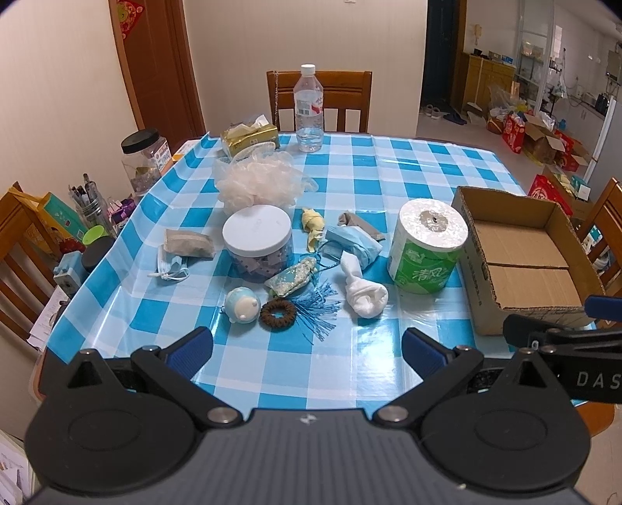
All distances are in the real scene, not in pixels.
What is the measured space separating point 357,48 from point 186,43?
1272mm

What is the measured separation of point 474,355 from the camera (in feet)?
0.270

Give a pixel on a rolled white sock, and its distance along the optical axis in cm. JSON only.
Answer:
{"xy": [366, 293], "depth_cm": 36.3}

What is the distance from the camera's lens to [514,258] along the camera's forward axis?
0.407 meters

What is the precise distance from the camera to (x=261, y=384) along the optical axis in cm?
31.4

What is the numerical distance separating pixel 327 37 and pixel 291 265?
6.451 ft

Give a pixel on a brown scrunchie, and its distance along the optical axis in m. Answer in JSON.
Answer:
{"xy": [278, 314], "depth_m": 0.378}

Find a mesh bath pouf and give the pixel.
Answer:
(257, 183)

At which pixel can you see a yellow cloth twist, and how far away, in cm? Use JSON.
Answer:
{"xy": [313, 227], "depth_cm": 46.7}

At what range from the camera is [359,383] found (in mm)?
311

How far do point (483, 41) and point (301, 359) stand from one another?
4.316m

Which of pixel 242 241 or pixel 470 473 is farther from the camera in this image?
pixel 242 241

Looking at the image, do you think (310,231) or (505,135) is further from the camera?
(505,135)

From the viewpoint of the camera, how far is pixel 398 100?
6.232 feet

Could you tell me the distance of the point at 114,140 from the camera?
115.5cm

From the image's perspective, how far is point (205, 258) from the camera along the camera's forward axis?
1.486 feet

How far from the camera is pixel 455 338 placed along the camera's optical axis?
0.339m

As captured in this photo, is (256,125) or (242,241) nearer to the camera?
(242,241)

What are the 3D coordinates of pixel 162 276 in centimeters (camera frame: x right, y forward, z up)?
(-22.4, 40.6, -2.4)

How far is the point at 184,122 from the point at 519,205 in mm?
2296

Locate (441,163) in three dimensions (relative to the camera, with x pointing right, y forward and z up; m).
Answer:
(0.331, 0.642, 0.241)

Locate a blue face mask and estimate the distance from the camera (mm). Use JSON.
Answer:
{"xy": [352, 245], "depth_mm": 417}

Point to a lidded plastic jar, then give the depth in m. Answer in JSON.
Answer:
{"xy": [257, 243], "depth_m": 0.373}
